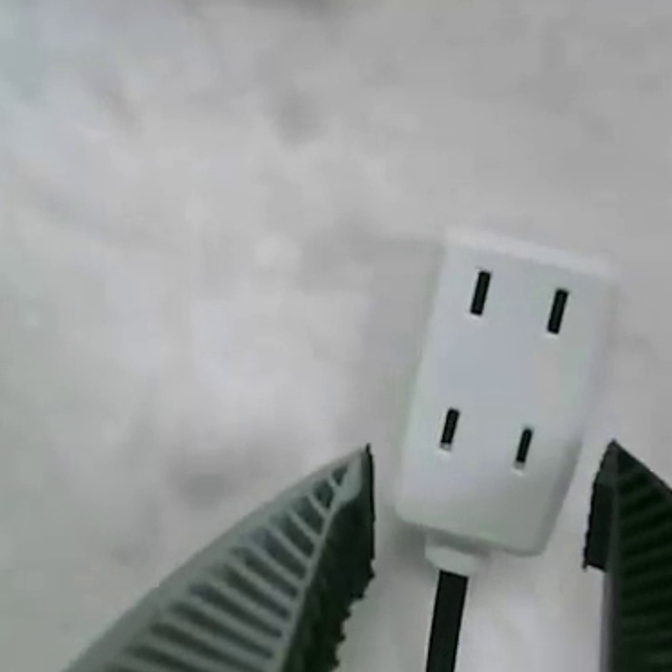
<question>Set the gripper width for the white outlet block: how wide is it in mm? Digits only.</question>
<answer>27</answer>
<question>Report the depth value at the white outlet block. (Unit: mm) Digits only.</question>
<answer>125</answer>
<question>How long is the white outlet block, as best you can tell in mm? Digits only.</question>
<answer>47</answer>
